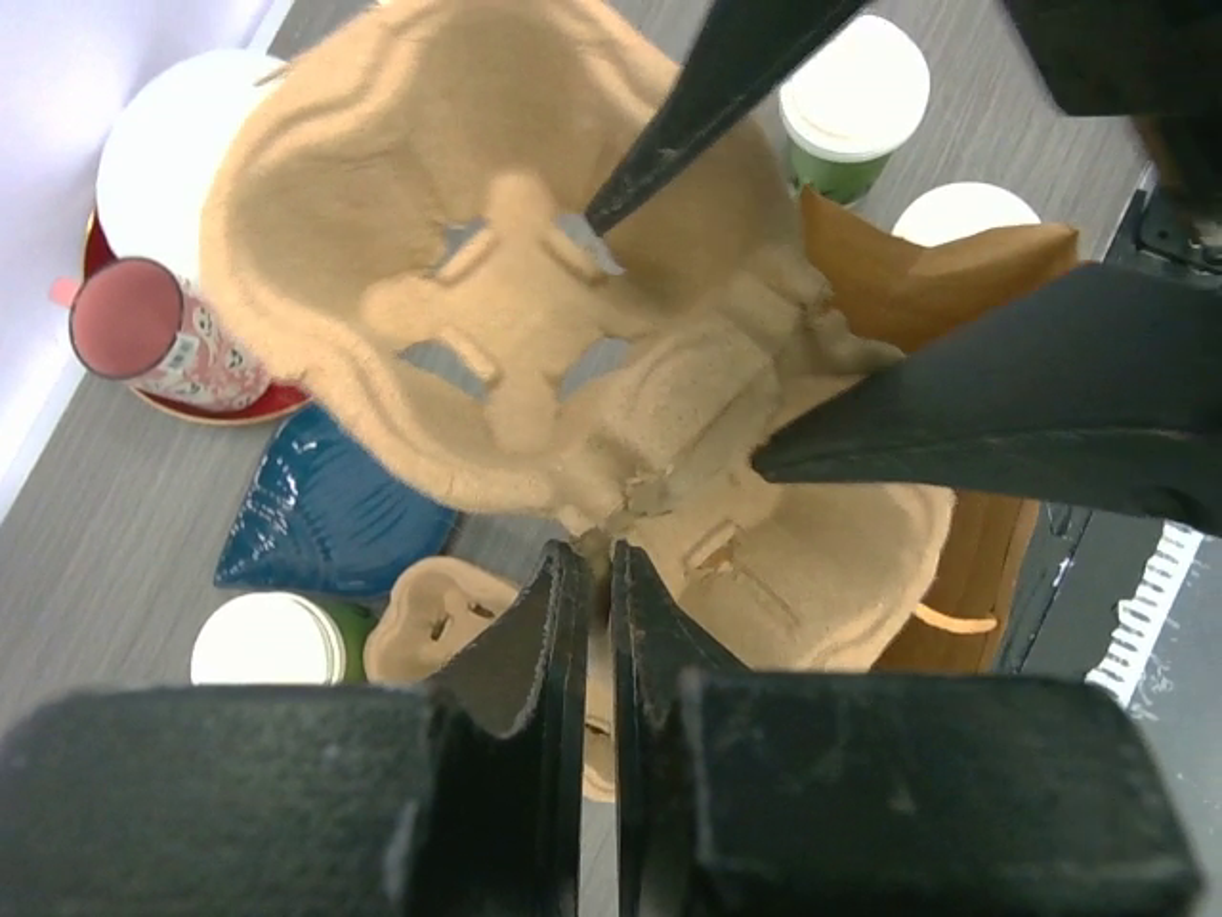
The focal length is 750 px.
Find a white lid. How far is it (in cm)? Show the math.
Pixel: (854, 100)
Opposite edges: (805, 147), (916, 45)
Span in pixels = √((916 - 805)² + (147 - 45)²) = 151 px
True span ≈ 9.0 cm
Distance from the camera = focal length × true span / span in pixels = 750 × 9.0 / 151 = 44.7 cm
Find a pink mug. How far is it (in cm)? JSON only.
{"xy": [142, 333], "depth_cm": 50.0}
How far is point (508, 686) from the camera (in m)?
0.078
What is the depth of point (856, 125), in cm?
45.3
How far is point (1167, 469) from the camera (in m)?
0.093
